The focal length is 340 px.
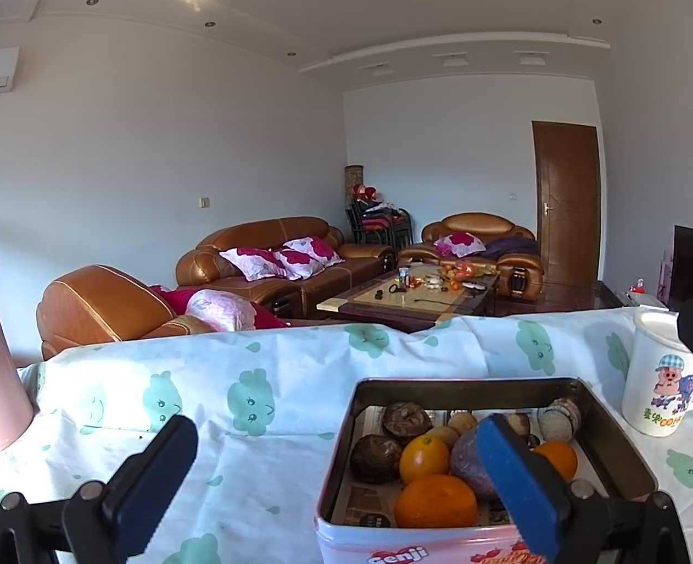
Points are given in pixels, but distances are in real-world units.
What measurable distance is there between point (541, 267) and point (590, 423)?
3259 mm

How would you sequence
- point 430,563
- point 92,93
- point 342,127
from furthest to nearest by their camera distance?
point 342,127 > point 92,93 > point 430,563

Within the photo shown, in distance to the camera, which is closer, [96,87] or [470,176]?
[96,87]

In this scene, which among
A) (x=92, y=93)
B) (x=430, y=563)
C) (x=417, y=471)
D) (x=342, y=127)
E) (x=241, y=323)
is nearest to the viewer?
(x=430, y=563)

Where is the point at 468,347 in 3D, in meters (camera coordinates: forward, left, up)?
(0.302, -0.117, -0.060)

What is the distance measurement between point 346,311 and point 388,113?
12.208 ft

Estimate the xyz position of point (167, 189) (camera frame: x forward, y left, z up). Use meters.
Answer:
(2.363, 1.416, 0.782)

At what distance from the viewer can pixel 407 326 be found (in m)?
1.510

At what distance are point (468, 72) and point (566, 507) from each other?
15.912 feet

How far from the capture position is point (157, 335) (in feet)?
3.189

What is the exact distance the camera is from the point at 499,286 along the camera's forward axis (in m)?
3.084

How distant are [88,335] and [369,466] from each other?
4.078 ft

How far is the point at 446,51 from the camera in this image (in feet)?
10.207

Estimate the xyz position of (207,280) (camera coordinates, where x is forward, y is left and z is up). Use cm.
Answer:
(232.1, 101.2, 3.1)

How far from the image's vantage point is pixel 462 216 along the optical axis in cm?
385.8

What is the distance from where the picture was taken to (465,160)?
3989 millimetres

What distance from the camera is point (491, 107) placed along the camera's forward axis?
3.674 meters

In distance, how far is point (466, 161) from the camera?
3.985 meters

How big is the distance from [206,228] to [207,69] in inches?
62.38

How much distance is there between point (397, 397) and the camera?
0.871ft

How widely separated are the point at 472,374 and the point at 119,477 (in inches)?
11.28

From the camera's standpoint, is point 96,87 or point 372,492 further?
point 96,87

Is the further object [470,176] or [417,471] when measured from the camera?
[470,176]
